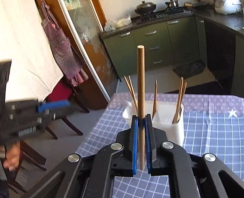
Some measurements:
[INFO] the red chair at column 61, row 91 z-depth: 1.44 m
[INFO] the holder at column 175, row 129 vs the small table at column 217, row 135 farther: The small table
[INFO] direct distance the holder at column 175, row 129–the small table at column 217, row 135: 0.19 m
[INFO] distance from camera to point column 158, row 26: 1.49 m
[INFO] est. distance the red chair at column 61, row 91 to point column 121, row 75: 1.00 m
